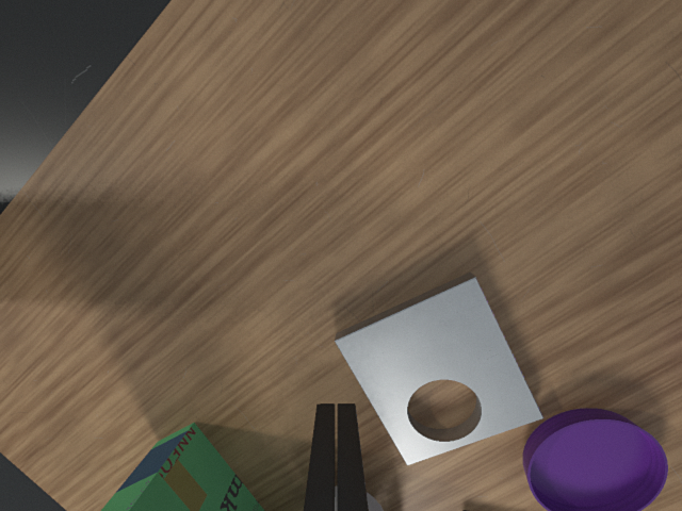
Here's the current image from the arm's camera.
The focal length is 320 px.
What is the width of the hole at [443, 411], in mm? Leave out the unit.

41

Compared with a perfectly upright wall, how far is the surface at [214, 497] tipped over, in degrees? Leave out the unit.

0

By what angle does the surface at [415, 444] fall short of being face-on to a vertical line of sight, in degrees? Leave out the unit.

0

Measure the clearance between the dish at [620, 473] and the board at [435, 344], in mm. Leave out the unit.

9

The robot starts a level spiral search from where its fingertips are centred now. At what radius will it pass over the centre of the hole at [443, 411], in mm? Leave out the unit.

65

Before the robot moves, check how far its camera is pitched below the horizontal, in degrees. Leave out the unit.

75

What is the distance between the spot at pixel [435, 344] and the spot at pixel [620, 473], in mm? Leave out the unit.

137

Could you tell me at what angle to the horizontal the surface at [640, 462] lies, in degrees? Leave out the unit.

0

